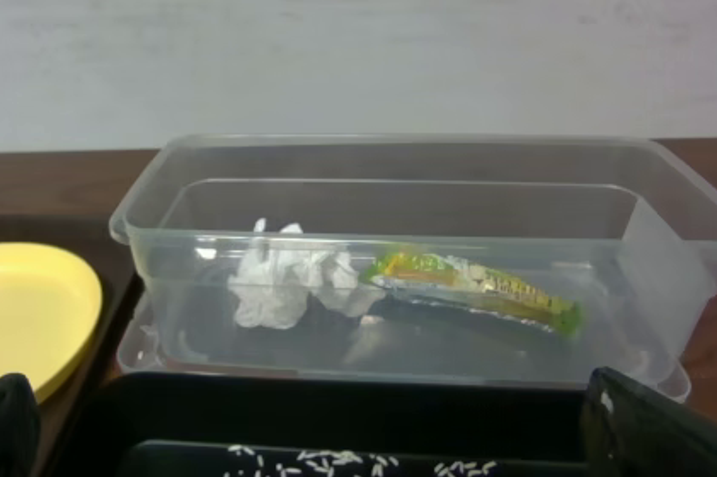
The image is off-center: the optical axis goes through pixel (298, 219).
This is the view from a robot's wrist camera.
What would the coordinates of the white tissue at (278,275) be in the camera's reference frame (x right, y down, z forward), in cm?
(-1.0, 2.9, 28.6)

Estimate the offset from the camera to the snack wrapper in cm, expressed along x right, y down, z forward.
(6.4, 3.0, 28.2)

